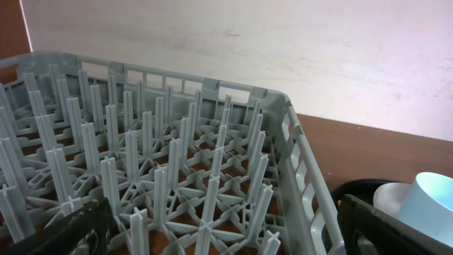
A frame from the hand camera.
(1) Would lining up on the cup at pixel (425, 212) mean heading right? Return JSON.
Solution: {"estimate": true}
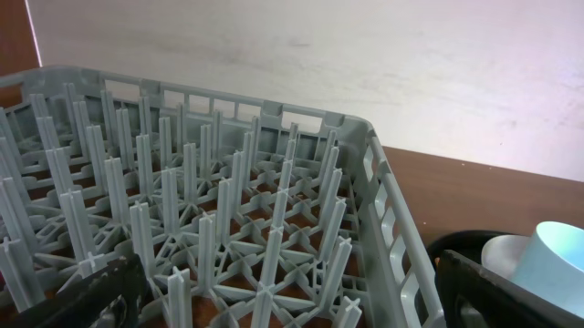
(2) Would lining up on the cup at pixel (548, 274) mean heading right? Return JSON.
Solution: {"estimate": true}
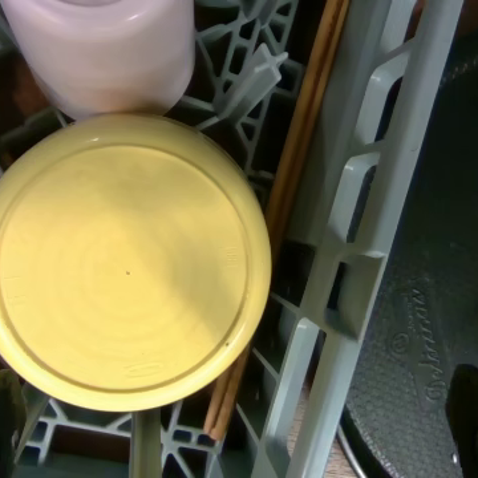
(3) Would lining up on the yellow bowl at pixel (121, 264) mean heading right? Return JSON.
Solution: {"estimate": false}
